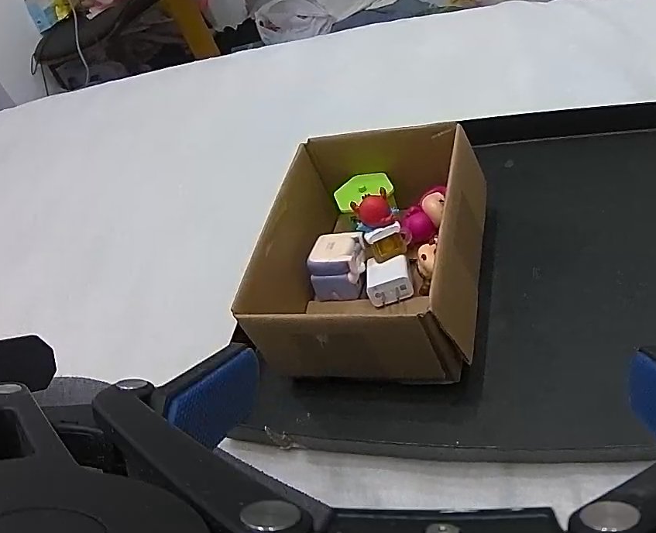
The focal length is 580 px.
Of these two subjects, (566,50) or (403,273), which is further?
(566,50)

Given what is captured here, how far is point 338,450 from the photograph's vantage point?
0.42 m

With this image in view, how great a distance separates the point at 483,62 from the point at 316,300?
0.37m

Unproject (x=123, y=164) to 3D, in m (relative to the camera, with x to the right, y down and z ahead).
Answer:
(-0.309, -0.143, 0.817)

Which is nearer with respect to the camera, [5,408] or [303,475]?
[5,408]

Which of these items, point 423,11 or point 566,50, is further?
point 423,11

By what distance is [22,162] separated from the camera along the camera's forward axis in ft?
3.26

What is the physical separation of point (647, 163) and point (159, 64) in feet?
5.21

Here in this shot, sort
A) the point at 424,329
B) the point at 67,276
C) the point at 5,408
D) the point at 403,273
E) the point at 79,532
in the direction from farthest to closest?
the point at 67,276
the point at 403,273
the point at 424,329
the point at 5,408
the point at 79,532

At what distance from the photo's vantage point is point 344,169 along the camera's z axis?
1.663 feet

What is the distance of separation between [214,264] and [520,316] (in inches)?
12.56

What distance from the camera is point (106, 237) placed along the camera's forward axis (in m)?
0.71

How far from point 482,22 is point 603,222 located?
0.39 metres

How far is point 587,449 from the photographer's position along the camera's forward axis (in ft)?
1.10

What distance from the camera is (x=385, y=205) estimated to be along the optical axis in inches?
18.04

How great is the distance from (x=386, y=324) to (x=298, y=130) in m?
0.41

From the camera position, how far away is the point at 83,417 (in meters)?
0.09

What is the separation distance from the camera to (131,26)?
1.66 m

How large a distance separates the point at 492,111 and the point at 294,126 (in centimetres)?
24.6

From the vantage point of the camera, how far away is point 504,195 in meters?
0.51

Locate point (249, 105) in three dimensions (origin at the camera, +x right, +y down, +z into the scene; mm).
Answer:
(-112, -217, 774)

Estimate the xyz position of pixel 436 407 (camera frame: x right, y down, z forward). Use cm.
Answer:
(7.6, 10.3, 40.6)

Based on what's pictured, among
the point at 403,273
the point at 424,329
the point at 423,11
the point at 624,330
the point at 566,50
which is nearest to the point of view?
the point at 424,329
